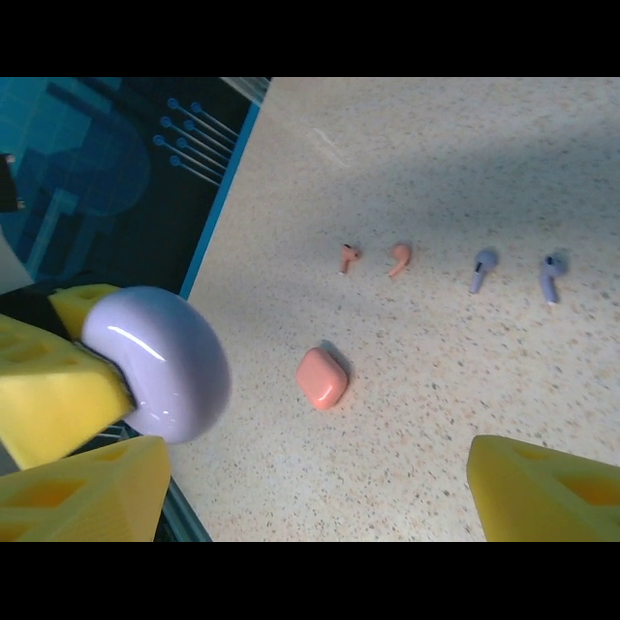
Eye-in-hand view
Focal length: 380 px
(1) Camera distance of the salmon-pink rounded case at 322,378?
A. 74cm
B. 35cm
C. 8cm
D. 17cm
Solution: B.
